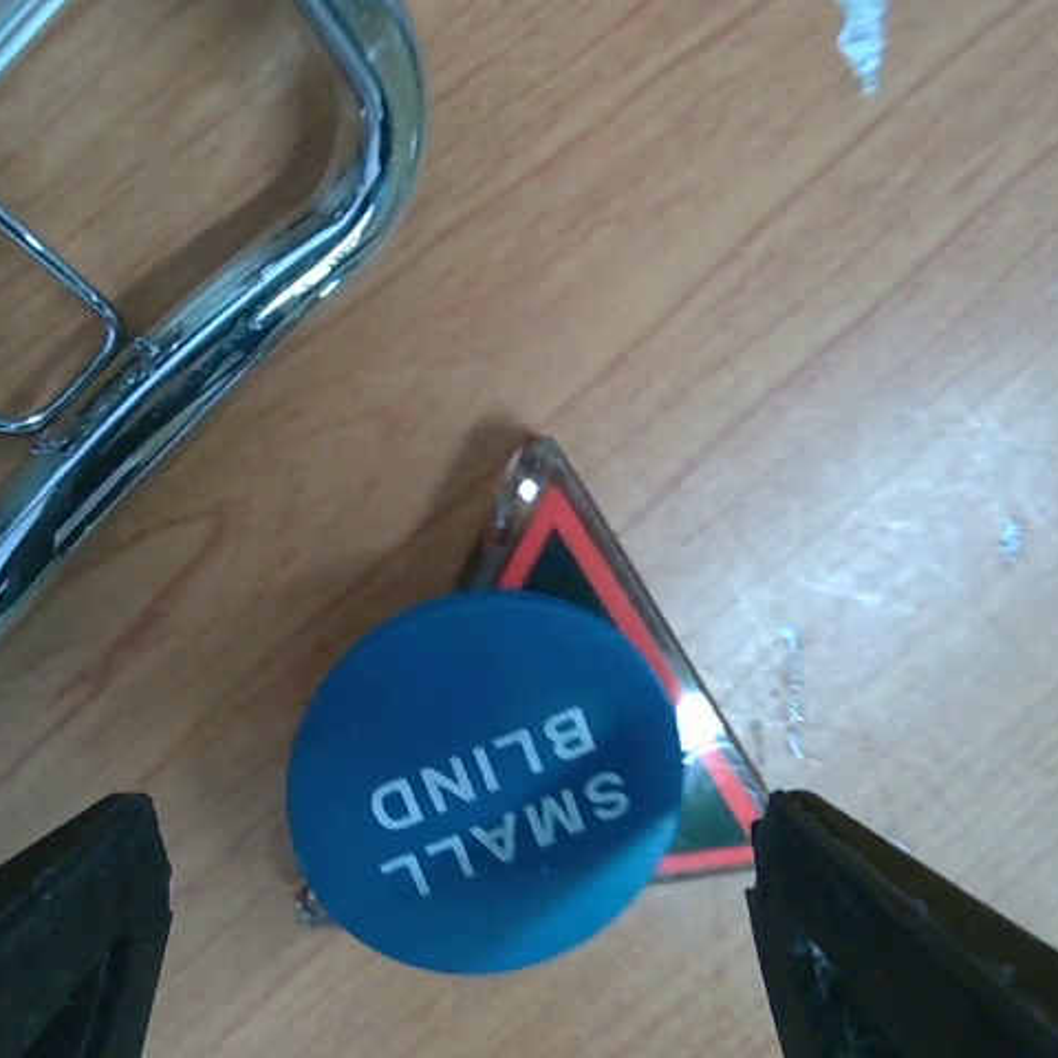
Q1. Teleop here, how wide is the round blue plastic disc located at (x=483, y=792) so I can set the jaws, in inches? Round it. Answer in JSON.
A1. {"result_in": 2}

